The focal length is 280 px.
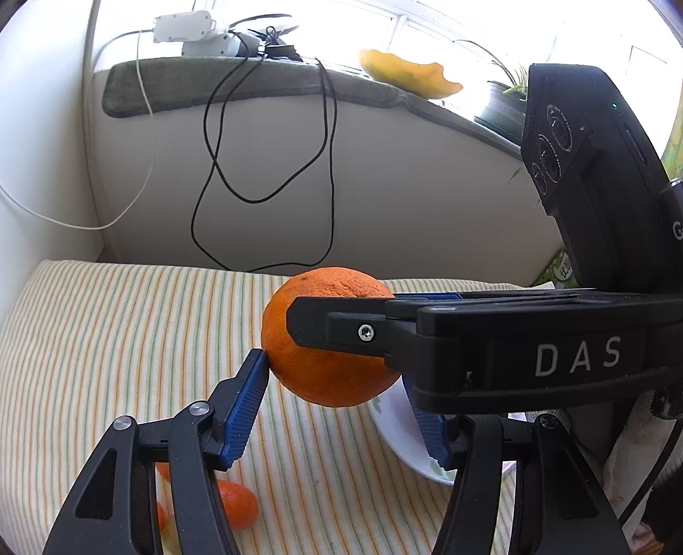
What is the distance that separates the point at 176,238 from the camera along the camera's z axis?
0.396 meters

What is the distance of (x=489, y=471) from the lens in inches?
1.84

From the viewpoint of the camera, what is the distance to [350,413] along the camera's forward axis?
0.189 m

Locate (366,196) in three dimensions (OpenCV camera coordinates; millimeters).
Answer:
(41, -131, 435)

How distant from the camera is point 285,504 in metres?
0.130

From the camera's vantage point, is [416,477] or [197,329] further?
[197,329]

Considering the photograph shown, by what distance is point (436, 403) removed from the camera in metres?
0.045

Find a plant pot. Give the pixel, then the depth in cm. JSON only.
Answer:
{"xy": [500, 102], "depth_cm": 41.4}

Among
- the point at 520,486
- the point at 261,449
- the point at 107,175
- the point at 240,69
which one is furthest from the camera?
the point at 107,175

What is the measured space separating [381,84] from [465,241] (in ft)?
1.236

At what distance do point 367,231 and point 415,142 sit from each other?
7.04 inches

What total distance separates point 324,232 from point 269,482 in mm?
390

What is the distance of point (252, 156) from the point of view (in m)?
0.340

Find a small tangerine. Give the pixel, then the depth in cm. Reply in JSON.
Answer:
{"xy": [238, 503], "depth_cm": 10.5}

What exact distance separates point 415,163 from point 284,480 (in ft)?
1.440

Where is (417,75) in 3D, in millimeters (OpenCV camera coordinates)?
(109, -285, 306)

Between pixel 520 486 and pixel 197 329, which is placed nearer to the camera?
pixel 520 486

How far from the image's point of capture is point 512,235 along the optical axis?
1.913 feet

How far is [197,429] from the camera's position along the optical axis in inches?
2.43
